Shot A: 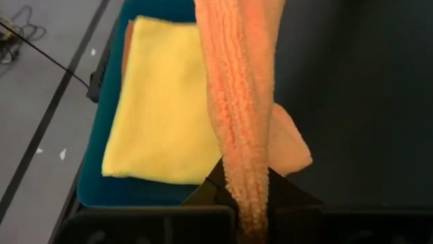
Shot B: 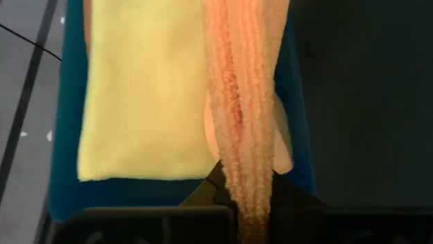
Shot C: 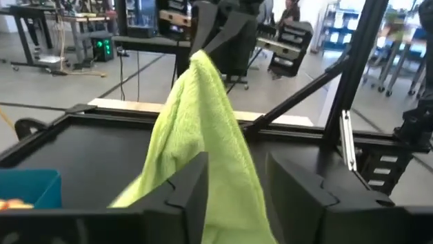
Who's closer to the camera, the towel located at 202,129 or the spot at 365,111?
towel located at 202,129
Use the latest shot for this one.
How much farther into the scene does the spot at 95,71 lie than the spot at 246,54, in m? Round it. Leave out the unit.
3.76
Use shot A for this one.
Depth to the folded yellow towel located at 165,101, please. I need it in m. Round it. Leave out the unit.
0.25
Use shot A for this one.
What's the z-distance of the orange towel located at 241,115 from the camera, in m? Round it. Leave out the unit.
0.08
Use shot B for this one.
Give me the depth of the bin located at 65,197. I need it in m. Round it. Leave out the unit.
0.17
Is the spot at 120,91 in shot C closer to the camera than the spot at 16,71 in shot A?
No
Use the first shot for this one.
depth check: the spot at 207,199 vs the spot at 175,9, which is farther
spot at 175,9
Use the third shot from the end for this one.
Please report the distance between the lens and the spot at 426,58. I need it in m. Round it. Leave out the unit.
0.26
